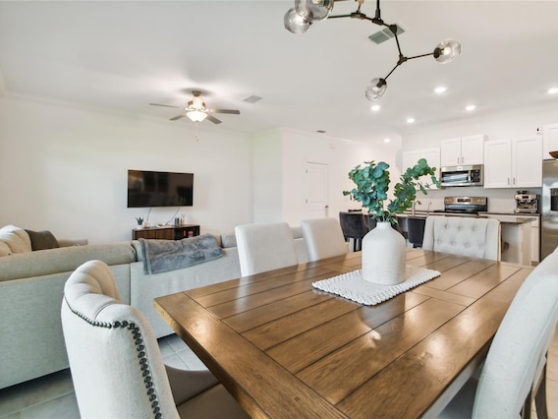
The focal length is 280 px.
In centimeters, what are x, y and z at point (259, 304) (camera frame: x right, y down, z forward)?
(-8, 41, 122)

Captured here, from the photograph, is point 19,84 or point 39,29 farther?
point 19,84

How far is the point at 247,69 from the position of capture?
335 cm

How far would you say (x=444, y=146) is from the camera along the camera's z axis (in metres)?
5.39

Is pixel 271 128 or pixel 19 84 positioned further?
pixel 271 128

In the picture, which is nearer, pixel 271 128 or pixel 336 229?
pixel 336 229

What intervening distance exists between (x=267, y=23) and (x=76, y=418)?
10.2 feet

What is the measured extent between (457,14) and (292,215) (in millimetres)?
4472

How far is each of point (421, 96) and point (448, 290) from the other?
3.70 metres

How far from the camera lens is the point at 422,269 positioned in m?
1.74

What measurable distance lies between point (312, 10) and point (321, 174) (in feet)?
17.6

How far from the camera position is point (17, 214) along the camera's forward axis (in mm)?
4246

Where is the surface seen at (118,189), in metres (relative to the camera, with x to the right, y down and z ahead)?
(-2.81, -0.35, 5.03)

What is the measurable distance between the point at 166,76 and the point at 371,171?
3167 millimetres

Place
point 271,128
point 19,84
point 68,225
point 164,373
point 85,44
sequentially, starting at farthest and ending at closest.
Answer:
point 271,128, point 68,225, point 19,84, point 85,44, point 164,373

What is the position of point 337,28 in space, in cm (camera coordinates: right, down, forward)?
(53, -163, 252)

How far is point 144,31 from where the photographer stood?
8.65 feet

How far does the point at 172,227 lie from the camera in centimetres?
523

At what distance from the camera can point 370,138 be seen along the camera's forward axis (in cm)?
705

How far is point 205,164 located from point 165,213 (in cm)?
131

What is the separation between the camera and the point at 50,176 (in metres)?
4.48

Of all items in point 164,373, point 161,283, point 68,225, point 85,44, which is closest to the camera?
point 164,373

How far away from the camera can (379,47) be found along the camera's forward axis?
2849mm
